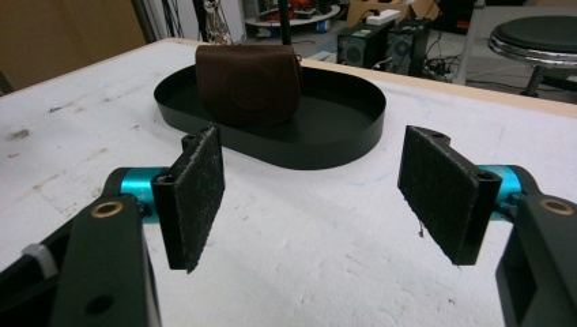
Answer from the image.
Q1. Grasp planning: width of the wallet?
A1. 10.8 centimetres

Q2. At what distance from the camera does the wallet appear?
A2. 29.5 centimetres

